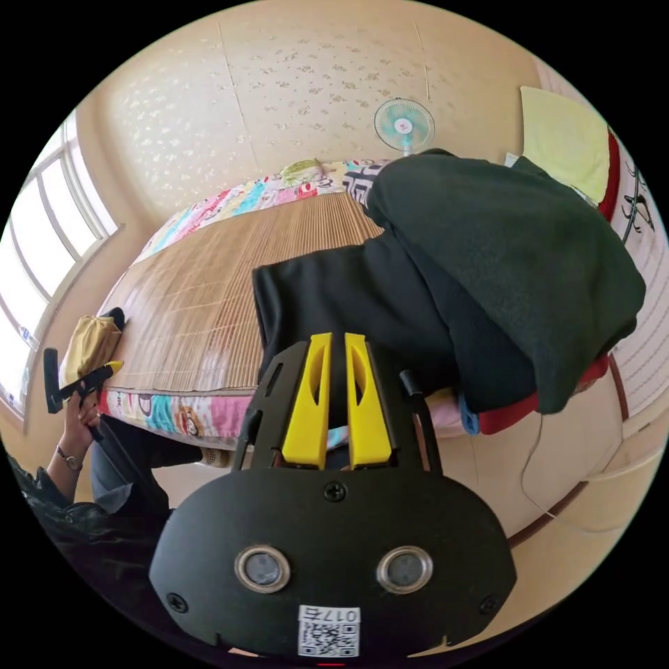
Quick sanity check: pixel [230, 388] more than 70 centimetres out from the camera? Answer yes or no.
No.
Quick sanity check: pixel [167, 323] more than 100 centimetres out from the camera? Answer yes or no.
No.
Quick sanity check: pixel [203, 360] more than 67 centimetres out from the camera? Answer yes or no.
No.
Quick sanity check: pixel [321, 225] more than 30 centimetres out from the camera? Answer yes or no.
Yes.
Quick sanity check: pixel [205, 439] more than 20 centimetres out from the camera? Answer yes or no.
Yes.
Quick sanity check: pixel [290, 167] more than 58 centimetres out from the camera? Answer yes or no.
Yes.
